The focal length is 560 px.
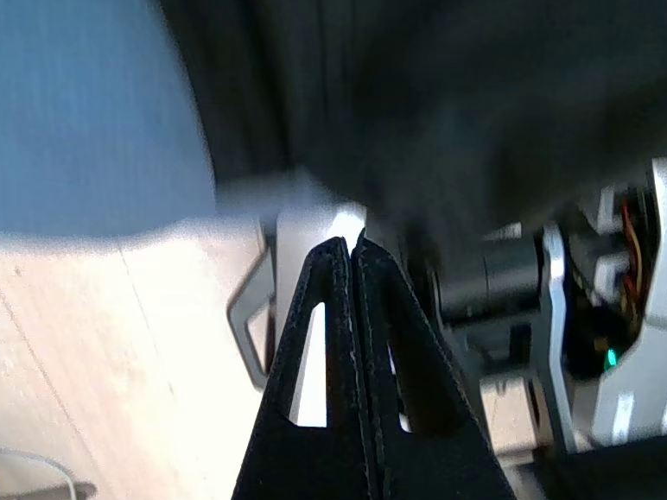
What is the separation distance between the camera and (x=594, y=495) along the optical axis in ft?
1.12

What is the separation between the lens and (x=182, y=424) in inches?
40.21

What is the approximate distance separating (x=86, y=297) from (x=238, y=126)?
2.599ft

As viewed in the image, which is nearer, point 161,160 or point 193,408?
point 161,160

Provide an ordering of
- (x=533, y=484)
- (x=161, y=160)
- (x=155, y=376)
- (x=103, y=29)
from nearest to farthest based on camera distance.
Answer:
(x=103, y=29), (x=161, y=160), (x=533, y=484), (x=155, y=376)

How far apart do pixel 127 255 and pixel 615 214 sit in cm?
64.3

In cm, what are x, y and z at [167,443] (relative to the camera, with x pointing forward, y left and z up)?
(104.8, 32.2, -37.3)

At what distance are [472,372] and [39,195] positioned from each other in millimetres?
590

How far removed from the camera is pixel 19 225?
0.15 meters

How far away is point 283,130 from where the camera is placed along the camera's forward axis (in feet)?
0.45

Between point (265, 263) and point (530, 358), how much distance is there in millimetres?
333

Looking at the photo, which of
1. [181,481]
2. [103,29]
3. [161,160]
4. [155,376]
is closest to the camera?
[103,29]

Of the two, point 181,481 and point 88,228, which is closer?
point 88,228

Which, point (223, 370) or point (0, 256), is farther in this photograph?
point (223, 370)

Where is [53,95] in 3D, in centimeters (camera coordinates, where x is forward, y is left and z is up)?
(12.2, 6.2, 3.4)

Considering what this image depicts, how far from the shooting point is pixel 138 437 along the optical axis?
102.9 cm

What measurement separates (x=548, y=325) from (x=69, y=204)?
23.85 inches

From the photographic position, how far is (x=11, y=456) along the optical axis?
1020 mm

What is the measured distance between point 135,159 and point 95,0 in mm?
39

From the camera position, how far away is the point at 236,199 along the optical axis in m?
0.16

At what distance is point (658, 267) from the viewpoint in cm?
61.7

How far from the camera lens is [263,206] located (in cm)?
16.2

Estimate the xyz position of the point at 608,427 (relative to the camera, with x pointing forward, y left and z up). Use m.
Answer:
(0.764, -0.368, -0.239)
